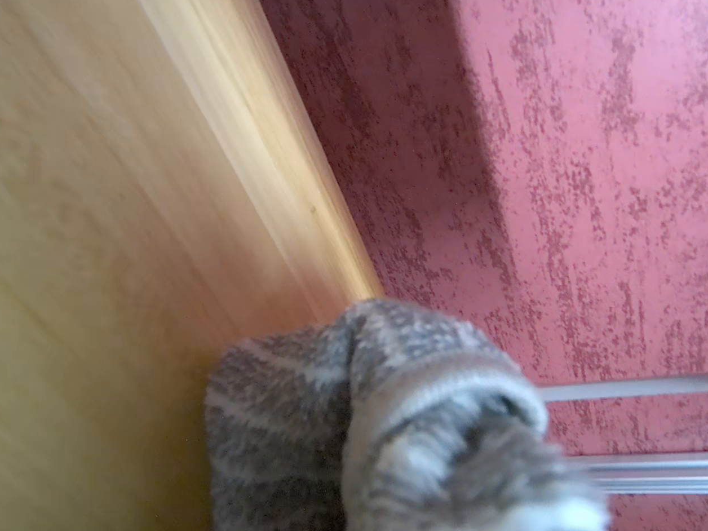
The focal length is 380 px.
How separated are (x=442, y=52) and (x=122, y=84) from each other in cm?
26.5

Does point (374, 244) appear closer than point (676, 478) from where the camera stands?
Yes

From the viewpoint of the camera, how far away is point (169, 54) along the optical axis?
0.10m

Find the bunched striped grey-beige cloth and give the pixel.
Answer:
(376,452)

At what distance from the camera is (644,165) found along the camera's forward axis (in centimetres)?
28.9

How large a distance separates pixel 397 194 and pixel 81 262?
1.036ft

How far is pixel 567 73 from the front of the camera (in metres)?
0.27

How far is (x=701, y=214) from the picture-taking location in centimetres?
29.6

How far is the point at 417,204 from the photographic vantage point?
0.36 metres

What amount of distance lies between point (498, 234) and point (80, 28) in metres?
0.34

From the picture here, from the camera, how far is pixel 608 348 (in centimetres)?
39.2

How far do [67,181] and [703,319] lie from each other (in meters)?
0.48

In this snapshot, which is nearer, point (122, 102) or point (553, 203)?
point (122, 102)

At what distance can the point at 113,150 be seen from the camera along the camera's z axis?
79mm

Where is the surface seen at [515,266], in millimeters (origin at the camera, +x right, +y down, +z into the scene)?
(163, 1, 370)

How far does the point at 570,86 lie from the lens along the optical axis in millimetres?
277

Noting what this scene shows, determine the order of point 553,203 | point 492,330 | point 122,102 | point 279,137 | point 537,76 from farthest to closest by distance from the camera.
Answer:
point 492,330
point 553,203
point 537,76
point 279,137
point 122,102

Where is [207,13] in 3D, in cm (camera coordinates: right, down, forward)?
(-4.3, -7.0, 12.0)
